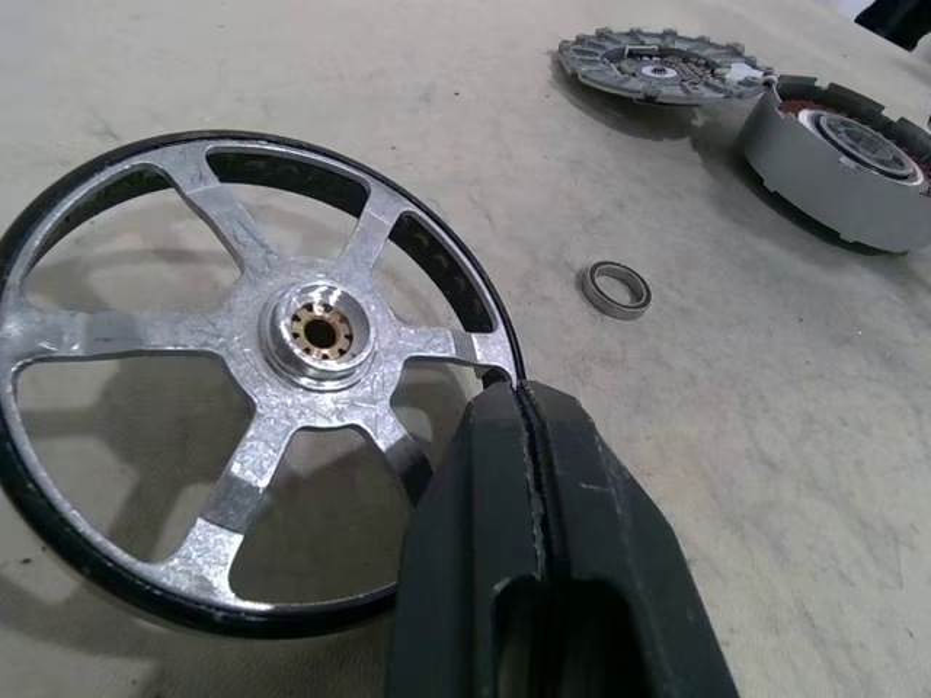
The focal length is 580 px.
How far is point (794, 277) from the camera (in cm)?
19.7
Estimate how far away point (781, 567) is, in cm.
12.1
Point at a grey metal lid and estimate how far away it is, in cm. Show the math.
Pixel: (664, 66)
Edge pixels: (561, 57), (771, 75)
Apparent size = √((771 − 561)² + (75 − 57)²) = 211 px
Actual size ≈ 8.7 cm
Distance = focal length × actual size / apparent size = 580 × 8.7 / 211 = 23.9 cm
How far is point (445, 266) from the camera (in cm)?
11.3
